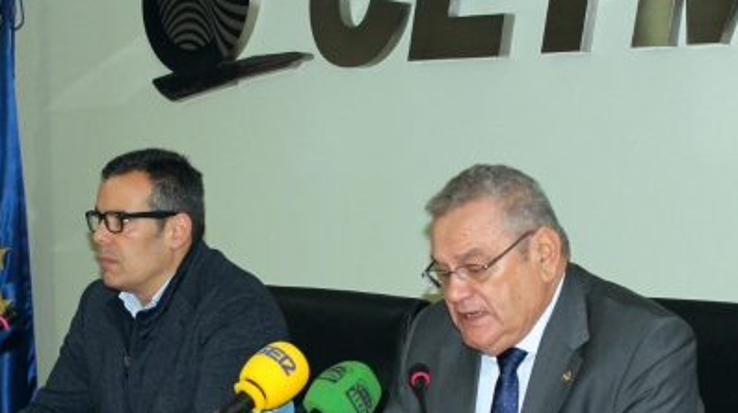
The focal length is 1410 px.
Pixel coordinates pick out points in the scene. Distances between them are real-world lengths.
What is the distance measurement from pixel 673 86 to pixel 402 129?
0.80 m

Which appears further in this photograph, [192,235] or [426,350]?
[192,235]

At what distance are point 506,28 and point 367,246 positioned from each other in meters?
0.73

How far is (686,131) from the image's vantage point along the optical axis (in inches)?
130

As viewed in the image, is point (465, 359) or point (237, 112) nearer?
point (465, 359)

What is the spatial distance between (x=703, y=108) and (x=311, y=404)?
5.14 feet

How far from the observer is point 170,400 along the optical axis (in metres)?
3.11

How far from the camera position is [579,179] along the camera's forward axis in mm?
3489

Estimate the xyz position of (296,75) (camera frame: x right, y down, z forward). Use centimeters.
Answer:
(-21, -38, 407)

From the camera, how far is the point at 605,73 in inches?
136

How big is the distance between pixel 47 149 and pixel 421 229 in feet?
5.14

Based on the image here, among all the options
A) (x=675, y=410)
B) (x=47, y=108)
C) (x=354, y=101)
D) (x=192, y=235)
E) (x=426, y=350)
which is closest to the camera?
(x=675, y=410)

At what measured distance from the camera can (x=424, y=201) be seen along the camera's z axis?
3.77 m

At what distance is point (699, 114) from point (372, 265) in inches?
40.7

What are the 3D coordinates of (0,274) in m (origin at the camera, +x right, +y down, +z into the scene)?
(-1.20, 0.22, 4.57)

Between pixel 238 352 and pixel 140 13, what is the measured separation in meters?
1.77

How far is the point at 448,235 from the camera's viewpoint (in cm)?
240

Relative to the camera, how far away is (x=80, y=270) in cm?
462

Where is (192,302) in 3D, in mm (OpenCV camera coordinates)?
(-402, 218, 3200)

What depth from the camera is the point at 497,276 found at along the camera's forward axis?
2393 millimetres

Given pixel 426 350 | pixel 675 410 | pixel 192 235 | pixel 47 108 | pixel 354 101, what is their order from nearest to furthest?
pixel 675 410 < pixel 426 350 < pixel 192 235 < pixel 354 101 < pixel 47 108

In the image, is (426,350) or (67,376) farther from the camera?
(67,376)

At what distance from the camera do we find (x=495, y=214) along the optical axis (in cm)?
239
